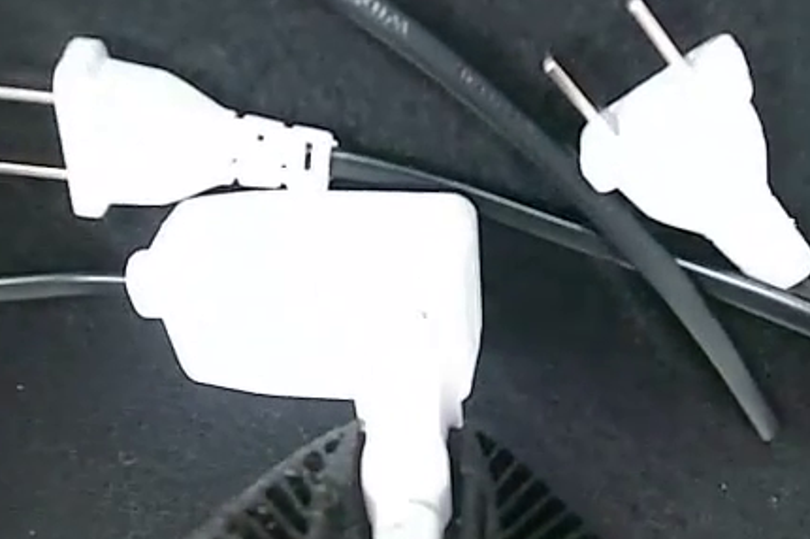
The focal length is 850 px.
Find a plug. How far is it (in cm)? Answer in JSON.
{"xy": [149, 142], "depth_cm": 13.1}
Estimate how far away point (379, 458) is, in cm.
12.2
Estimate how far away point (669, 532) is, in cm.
18.2
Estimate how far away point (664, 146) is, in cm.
12.2
